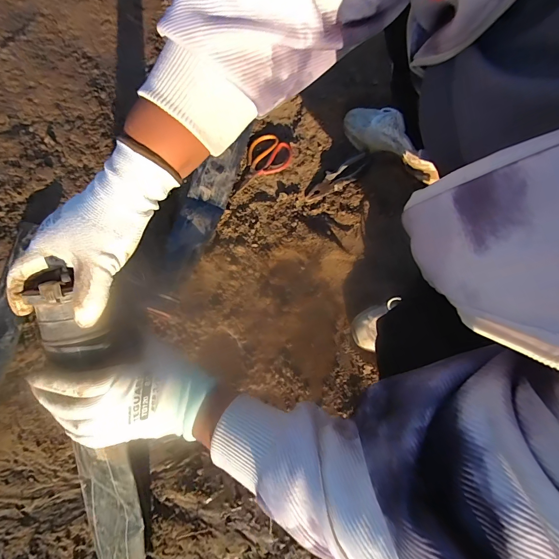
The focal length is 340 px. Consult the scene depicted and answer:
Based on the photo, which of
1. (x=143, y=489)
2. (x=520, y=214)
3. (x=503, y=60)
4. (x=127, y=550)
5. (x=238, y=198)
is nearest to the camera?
(x=520, y=214)

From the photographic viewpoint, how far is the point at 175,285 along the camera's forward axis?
2.415ft

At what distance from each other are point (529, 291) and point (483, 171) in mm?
85

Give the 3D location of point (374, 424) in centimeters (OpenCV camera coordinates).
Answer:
(7.1, 10.8, 25.4)

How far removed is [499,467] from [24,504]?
83.9 cm

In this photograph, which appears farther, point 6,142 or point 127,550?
point 6,142

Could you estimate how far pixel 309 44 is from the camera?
0.887 ft

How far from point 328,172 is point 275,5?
586mm

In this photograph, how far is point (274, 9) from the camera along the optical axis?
0.840 ft

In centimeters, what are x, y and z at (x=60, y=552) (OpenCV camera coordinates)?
(-41.3, 51.5, 62.6)

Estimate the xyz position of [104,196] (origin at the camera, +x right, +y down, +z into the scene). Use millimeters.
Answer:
(-147, -70, 279)

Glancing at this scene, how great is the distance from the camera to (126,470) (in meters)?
0.417

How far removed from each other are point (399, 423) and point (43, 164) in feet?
3.269

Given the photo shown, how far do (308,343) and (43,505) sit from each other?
609mm

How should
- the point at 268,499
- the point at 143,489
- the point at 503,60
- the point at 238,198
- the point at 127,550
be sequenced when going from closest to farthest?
1. the point at 503,60
2. the point at 268,499
3. the point at 127,550
4. the point at 143,489
5. the point at 238,198

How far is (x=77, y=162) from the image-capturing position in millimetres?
838

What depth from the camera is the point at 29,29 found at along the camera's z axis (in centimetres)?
98.0

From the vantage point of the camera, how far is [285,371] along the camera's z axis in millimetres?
706

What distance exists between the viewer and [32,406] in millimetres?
682

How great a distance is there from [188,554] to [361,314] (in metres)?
0.577

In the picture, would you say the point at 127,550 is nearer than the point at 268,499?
No

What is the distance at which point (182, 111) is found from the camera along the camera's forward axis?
0.896 feet

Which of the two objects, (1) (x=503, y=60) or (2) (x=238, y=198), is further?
(2) (x=238, y=198)
